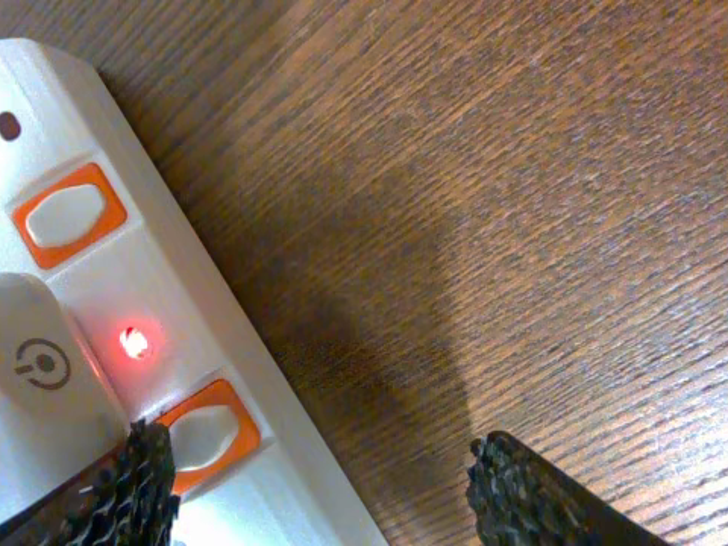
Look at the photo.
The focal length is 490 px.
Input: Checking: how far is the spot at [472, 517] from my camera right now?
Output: 11.2 cm
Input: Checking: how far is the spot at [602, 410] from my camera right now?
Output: 10.4 cm
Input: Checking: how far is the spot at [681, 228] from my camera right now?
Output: 9.8 cm
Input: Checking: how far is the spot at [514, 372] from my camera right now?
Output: 10.7 cm
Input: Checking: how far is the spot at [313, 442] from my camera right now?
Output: 10.9 cm
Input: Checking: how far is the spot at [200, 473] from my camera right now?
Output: 9.6 cm
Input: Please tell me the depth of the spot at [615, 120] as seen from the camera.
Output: 9.9 cm
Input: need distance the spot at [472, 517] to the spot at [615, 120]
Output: 8.9 cm
